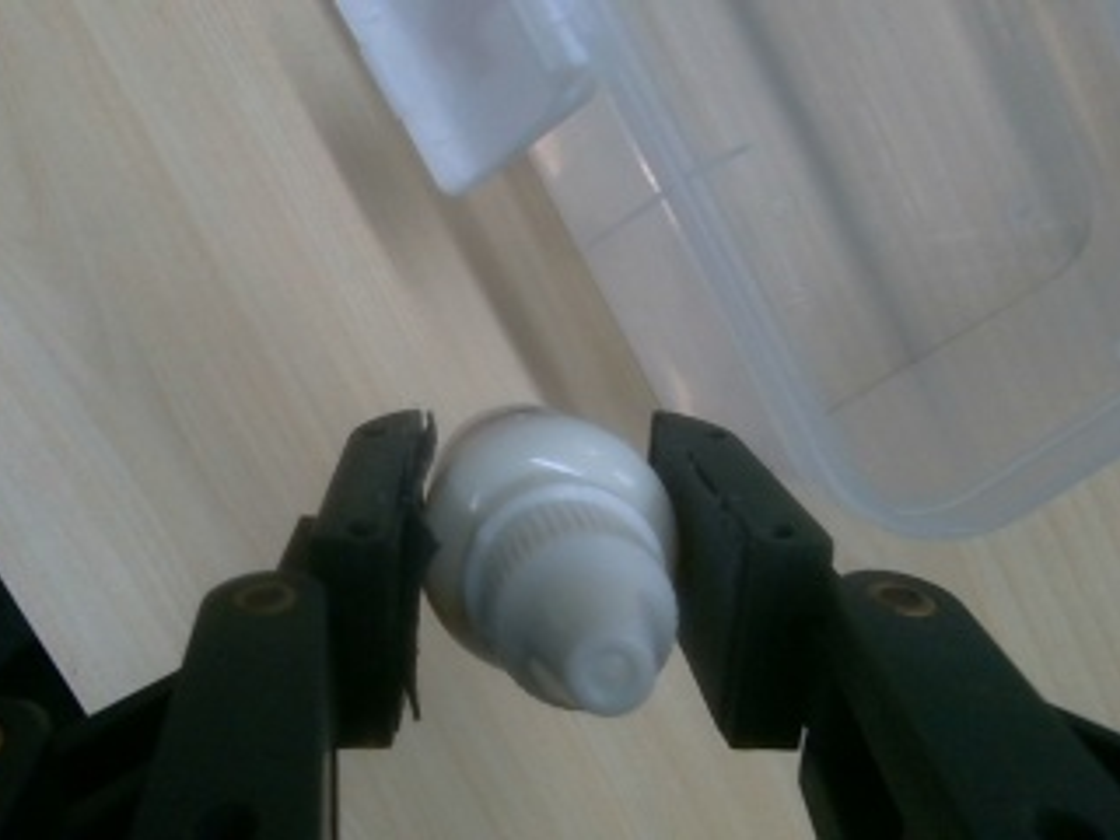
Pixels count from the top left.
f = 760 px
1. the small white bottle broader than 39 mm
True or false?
False
